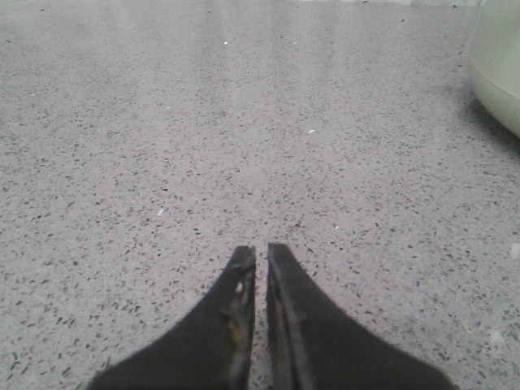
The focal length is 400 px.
Input: Identify whether the pot at pixel (497,66) is left or right of the gripper in the image.
Output: right
Input: Should the gripper go up or down in the onboard camera view so it's aimed squarely at the pot at pixel (497,66)?
Output: up
Input: How far does the pot at pixel (497,66) lie from the point of view of this shot, in inches? Round it.
Output: 9 inches
